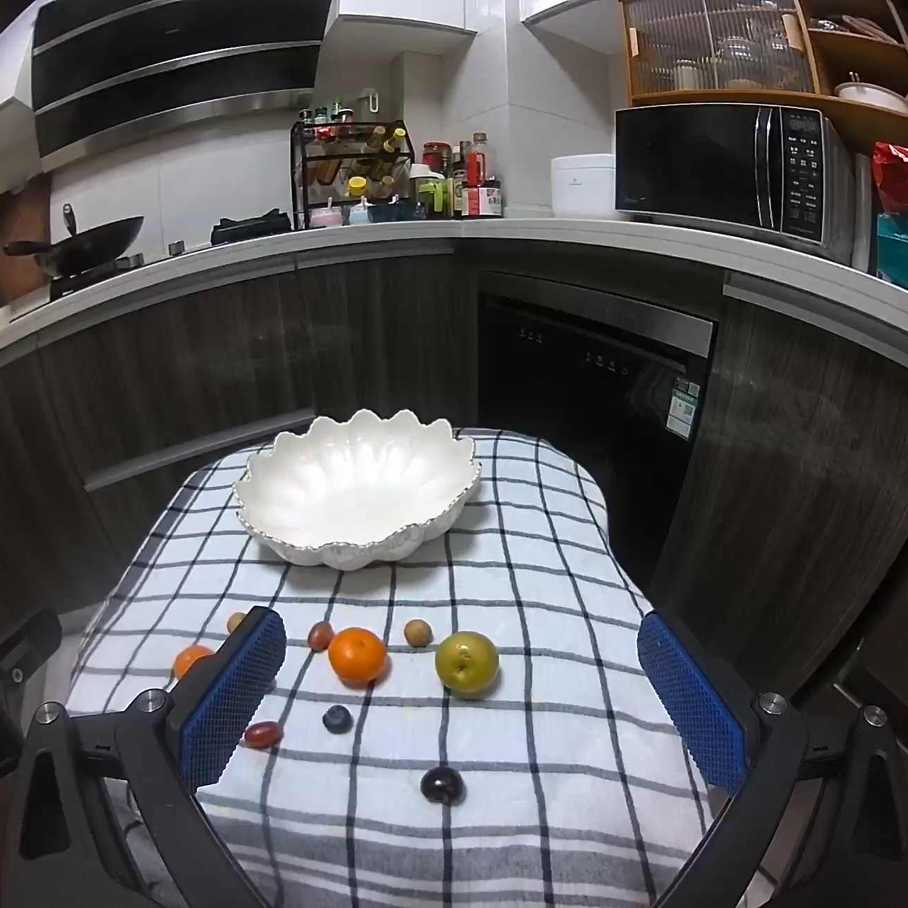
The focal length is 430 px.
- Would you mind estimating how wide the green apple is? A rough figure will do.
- 47 mm.
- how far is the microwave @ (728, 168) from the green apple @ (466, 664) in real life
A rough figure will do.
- 799 mm.
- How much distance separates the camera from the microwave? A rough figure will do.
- 463 mm.
